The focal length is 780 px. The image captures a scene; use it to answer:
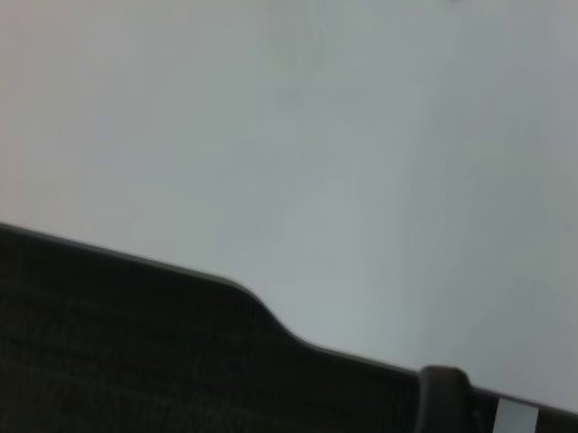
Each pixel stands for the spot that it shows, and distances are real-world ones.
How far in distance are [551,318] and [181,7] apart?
0.30 meters

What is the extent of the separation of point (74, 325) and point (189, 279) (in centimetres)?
93.5

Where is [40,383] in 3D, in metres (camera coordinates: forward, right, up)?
(1.351, -0.413, -0.279)

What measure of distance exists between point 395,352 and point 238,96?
7.33 inches

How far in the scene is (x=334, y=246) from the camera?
0.47 m

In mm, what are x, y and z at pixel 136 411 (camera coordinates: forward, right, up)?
(1322, -250, -322)

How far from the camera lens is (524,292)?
452mm

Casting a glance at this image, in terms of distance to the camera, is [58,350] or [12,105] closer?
[12,105]

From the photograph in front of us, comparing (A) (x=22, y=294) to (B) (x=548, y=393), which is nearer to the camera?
(B) (x=548, y=393)

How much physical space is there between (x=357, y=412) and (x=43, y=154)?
91.2 centimetres

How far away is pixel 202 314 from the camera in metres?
1.35

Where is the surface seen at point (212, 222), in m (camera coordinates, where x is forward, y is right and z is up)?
(0.476, -0.046, -0.004)

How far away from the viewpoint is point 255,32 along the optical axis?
1.673ft

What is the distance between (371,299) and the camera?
45.6 centimetres

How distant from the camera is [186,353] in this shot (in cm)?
133.7

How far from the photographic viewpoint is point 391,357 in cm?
44.6

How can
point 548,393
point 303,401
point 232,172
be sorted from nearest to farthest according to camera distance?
point 548,393 < point 232,172 < point 303,401

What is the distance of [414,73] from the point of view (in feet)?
1.62

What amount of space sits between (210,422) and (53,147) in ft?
2.94

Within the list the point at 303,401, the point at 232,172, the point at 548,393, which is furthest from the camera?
the point at 303,401

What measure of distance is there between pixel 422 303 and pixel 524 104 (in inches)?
5.63

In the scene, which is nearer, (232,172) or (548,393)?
(548,393)

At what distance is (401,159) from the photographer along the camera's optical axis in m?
0.48
